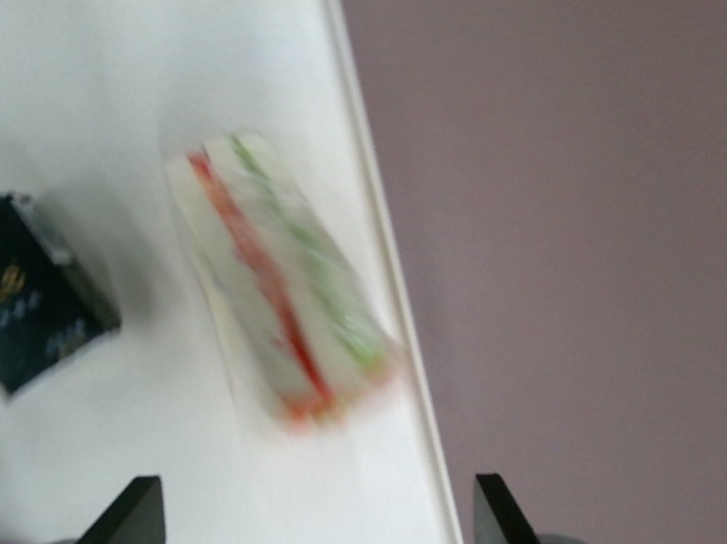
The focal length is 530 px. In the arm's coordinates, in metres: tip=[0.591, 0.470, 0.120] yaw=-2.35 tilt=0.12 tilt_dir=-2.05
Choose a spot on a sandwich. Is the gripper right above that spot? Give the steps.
Sandwich: pixel (282, 289)
Spot straight below the gripper: (315, 413)
Gap right in the picture ≈ -0.012 m
Gap up in the picture ≈ 0.050 m
Picture right, in the arm's axes = (cos(yaw), sin(yaw)) = (cos(-2.35), sin(-2.35)) = (-0.703, -0.711)
Picture up, in the arm's axes = (-sin(yaw), cos(yaw)) = (0.711, -0.703)
Move = gap right × picture right + gap up × picture up = -0.012 × (-0.703, -0.711) + 0.050 × (0.711, -0.703) = (0.044, -0.027) m
New position = tip + move = (0.591, 0.470) + (0.044, -0.027) = (0.635, 0.443) m
Distance to move = √(0.044² + (-0.027)²) = 0.052 m
Lined up (within 0.02 m)? 0.052 ≥ 0.02, so no
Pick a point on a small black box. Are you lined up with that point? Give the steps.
Small black box: pixel (13, 292)
Spot straight below the gripper: (315, 413)
Gap right in the picture ≈ -0.126 m
Gap up in the picture ≈ 0.052 m
Picture right, in the arm's axes = (cos(yaw), sin(yaw)) = (cos(-2.35), sin(-2.35)) = (-0.703, -0.711)
Picture up, in the arm's axes = (-sin(yaw), cos(yaw)) = (0.711, -0.703)
Move = gap right × picture right + gap up × picture up = -0.126 × (-0.703, -0.711) + 0.052 × (0.711, -0.703) = (0.126, 0.053) m
New position = tip + move = (0.591, 0.470) + (0.126, 0.053) = (0.717, 0.523) m
Distance to move = √(0.126² + 0.053²) = 0.137 m
Lined up (within 0.02 m)? 0.137 ≥ 0.02, so no
